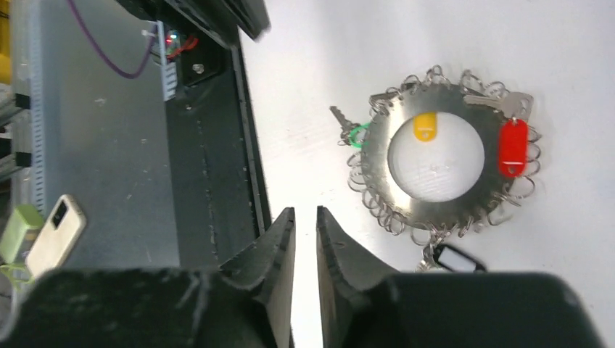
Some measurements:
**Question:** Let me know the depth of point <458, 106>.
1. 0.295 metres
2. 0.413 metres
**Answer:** 1

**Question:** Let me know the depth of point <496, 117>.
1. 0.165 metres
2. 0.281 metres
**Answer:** 2

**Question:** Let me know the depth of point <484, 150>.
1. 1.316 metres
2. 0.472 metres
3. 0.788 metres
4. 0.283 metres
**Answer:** 4

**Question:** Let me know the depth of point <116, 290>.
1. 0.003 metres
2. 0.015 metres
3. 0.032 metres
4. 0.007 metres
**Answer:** 3

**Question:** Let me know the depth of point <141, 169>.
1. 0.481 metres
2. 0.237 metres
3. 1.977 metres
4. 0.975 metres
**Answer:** 1

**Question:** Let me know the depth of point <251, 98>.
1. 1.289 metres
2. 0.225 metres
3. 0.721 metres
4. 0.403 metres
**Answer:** 4

